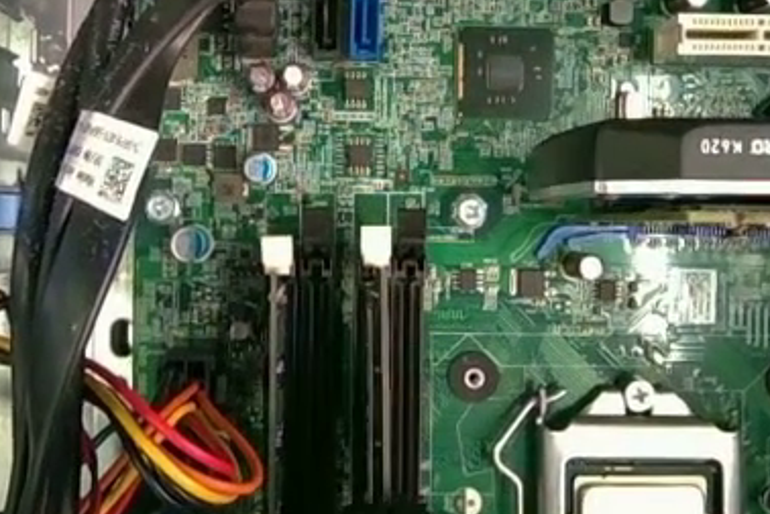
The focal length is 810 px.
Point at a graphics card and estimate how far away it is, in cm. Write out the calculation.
Pixel: (748, 168)
Endpoints: (748, 121), (748, 196)
Span in pixels = 196 - 121 = 75 px
True span: about 1.1 cm
Distance from the camera = focal length * true span / span in pixels = 810 * 1.1 / 75 = 11.9 cm
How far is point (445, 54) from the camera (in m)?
0.189
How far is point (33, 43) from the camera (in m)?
0.176
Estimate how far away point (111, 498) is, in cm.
14.1
